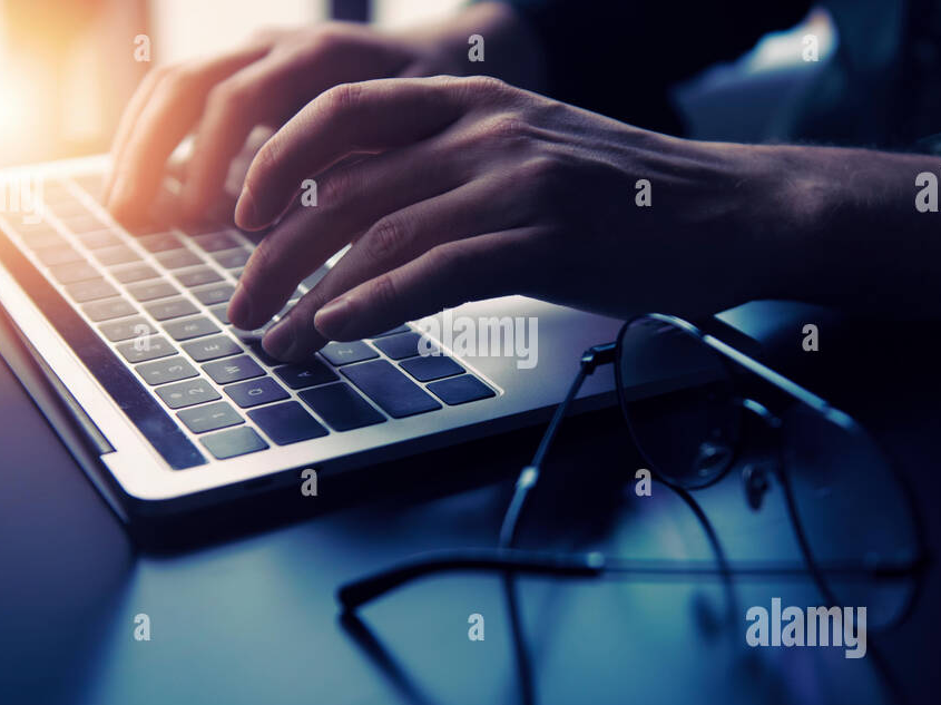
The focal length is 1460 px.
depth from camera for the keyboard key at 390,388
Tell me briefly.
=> 46.3 cm from the camera.
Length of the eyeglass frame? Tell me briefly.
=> close to 14.6 cm
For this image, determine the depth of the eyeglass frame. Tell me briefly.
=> Roughly 37.6 cm.
